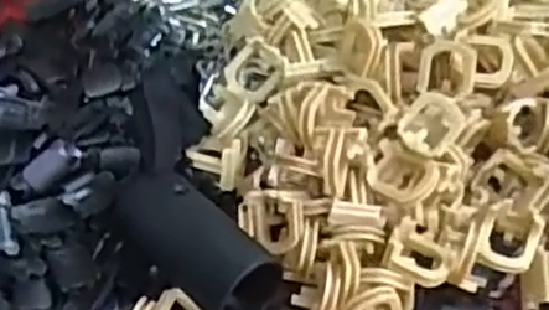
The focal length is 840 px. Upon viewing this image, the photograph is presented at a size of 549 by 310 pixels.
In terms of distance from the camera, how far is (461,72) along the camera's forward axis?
0.340m

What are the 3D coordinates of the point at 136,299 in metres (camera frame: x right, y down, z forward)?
(-0.049, 0.052, 0.298)

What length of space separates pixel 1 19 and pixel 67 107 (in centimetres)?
7.4

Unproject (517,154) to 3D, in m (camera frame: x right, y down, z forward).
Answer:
(0.096, 0.000, 0.340)

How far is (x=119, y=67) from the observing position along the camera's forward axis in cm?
34.2

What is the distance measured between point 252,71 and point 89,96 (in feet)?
0.234

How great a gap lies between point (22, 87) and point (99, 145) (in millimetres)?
38

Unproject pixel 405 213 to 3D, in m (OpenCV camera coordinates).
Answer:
(0.049, 0.022, 0.320)

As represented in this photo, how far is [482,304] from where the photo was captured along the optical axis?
32.7 centimetres

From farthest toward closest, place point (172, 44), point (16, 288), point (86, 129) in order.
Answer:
point (172, 44) > point (86, 129) > point (16, 288)

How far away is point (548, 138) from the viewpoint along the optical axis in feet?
1.137

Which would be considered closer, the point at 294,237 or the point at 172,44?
the point at 294,237

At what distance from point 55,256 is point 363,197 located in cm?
11.7

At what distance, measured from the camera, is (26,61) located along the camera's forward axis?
33.8 cm

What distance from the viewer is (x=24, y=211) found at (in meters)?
0.304

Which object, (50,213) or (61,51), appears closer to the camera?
(50,213)

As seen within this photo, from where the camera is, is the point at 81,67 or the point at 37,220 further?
the point at 81,67

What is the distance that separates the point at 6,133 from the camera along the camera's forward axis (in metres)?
0.312

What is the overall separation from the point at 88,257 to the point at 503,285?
16.0cm

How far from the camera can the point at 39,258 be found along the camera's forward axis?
0.971ft

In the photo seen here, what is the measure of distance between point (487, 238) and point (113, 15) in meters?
0.178

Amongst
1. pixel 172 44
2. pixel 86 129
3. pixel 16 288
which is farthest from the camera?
pixel 172 44

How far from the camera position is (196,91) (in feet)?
1.191
